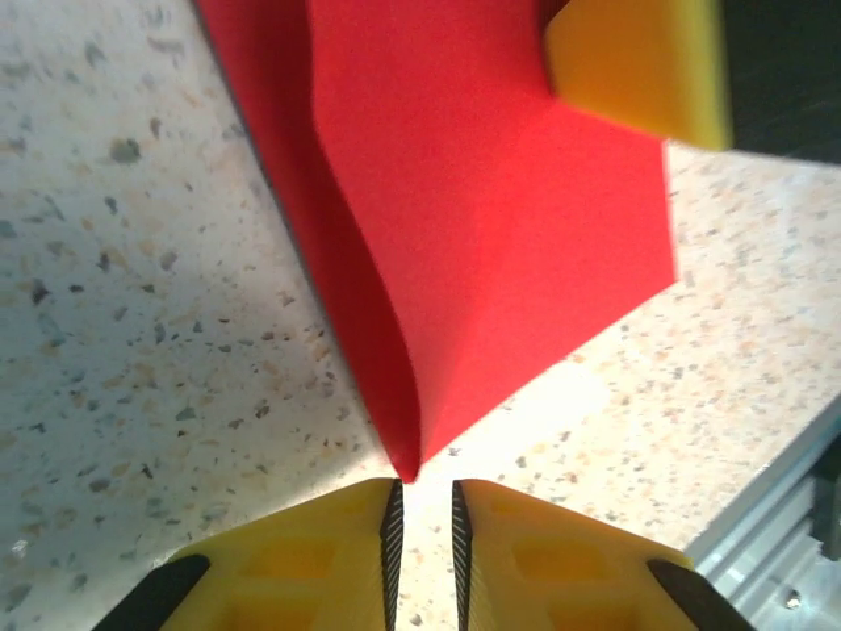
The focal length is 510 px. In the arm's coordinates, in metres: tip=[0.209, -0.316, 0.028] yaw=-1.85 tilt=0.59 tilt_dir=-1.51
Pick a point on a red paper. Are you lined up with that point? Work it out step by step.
Red paper: pixel (480, 224)
Spot straight below the gripper: (384, 459)
Gap right in the picture: about 0.023 m
Gap up in the picture: about 0.047 m
Picture right, in the arm's axes = (cos(yaw), sin(yaw)) = (cos(-1.85), sin(-1.85)) = (-0.276, -0.961)
Picture up, in the arm's axes = (-sin(yaw), cos(yaw)) = (0.961, -0.276)
Move = gap right * picture right + gap up * picture up = 0.023 * (-0.276, -0.961) + 0.047 * (0.961, -0.276) = (0.039, -0.035) m
New position = tip + move = (0.209, -0.316) + (0.039, -0.035) = (0.248, -0.351) m
Length of the move = sqrt(0.039^2 + (-0.035)^2) = 0.052 m
Lined up (within 0.02 m)? 0.052 >= 0.02, so no
